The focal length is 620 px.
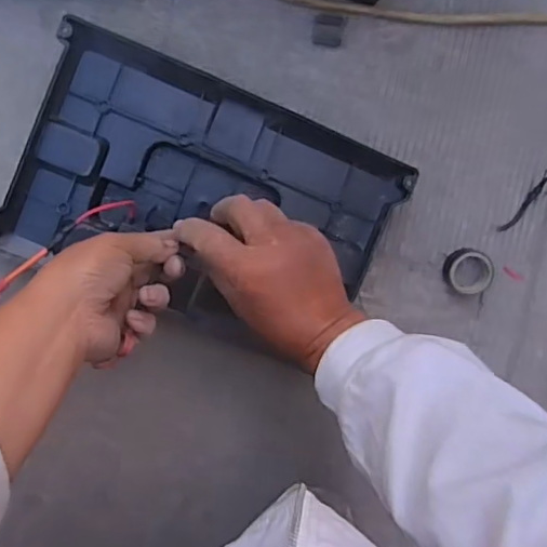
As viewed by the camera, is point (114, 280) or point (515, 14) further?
point (515, 14)

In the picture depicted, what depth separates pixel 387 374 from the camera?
376 millimetres

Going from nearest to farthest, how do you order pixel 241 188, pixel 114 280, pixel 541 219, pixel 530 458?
pixel 530 458
pixel 114 280
pixel 241 188
pixel 541 219

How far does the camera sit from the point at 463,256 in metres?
0.607

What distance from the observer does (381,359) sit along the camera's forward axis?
38.4 centimetres

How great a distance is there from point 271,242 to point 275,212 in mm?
27

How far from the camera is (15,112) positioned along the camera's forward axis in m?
0.533

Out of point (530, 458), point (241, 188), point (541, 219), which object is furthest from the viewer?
point (541, 219)

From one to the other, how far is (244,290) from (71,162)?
22.1 centimetres

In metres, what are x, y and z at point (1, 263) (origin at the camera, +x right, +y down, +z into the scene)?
(-0.236, -0.009, 0.528)

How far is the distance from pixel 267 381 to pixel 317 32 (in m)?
0.324

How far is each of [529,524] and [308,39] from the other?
0.438 m

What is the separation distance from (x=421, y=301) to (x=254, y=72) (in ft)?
0.893

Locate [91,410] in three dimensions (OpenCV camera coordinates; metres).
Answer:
(-0.176, 0.132, 0.593)

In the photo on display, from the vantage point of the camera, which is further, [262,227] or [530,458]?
[262,227]

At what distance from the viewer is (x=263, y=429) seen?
1.907ft

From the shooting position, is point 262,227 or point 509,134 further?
point 509,134

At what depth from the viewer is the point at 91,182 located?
1.746 ft

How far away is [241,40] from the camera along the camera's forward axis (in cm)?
56.5

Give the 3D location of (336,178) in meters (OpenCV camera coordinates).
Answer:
(0.058, -0.087, 0.571)

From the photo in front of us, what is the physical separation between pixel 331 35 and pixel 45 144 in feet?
0.902

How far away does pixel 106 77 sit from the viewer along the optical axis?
52.7cm

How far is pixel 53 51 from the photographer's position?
1.742 feet
